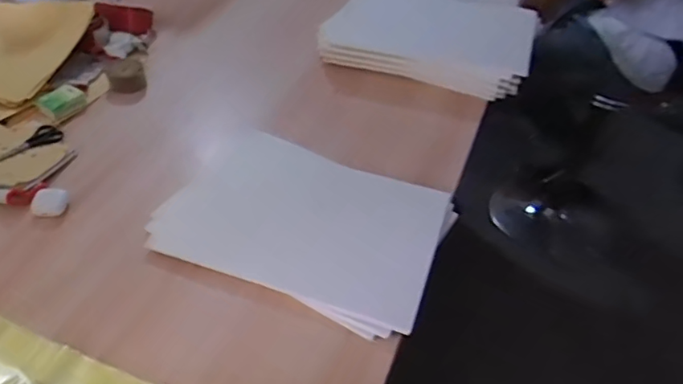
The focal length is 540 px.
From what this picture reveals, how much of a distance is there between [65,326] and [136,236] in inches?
5.89

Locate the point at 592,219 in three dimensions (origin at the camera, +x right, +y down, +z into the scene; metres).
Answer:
(0.758, 0.089, 1.767)

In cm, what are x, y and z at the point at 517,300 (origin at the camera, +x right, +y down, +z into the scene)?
(54.5, 34.4, 177.0)

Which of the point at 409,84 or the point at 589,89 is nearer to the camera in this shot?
the point at 409,84

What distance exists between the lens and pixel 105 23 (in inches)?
43.44

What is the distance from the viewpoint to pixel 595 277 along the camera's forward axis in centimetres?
172.0

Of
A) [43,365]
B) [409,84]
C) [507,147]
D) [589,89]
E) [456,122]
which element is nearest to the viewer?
[43,365]

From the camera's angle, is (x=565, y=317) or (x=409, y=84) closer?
(x=409, y=84)

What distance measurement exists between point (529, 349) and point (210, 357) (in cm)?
137.5

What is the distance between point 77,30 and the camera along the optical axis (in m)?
1.050

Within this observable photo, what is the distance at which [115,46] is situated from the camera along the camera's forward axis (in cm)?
109.1

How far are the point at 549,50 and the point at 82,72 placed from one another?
101.5 centimetres

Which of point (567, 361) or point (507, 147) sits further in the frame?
point (507, 147)

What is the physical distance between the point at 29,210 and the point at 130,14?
0.556 meters

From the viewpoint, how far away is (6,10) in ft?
3.595

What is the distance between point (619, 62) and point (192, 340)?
1.111 m

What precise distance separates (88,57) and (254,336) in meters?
0.713

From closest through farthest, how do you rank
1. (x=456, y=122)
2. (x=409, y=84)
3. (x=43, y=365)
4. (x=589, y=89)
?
1. (x=43, y=365)
2. (x=456, y=122)
3. (x=409, y=84)
4. (x=589, y=89)

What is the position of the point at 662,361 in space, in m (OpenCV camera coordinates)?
(0.919, 0.493, 1.675)

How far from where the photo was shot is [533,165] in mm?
2001

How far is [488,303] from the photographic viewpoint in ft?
5.863

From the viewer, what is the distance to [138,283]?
0.697m

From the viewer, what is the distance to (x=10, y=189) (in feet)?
2.513
